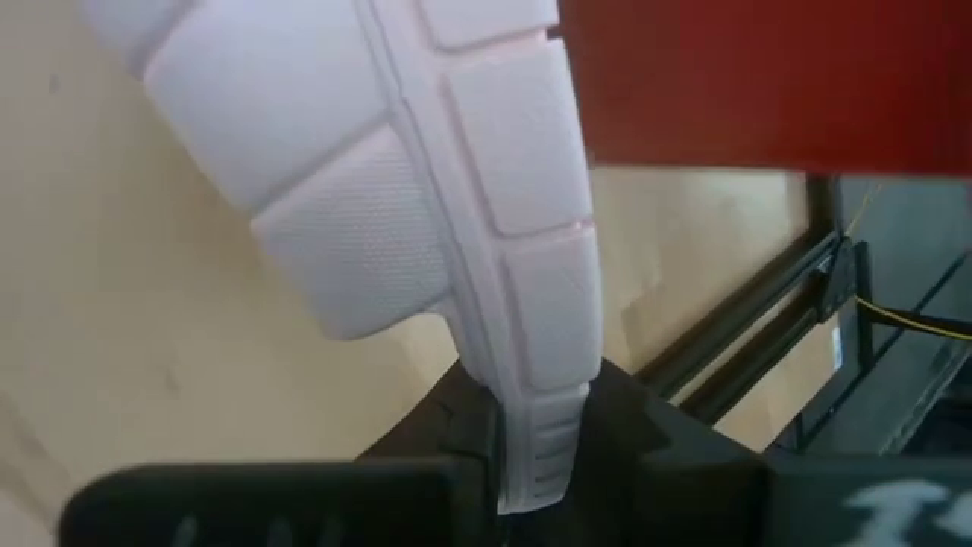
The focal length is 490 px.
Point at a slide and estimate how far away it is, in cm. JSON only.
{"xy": [441, 181], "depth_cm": 6.4}
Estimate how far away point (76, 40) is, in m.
0.18
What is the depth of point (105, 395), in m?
0.20
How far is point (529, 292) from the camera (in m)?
0.07
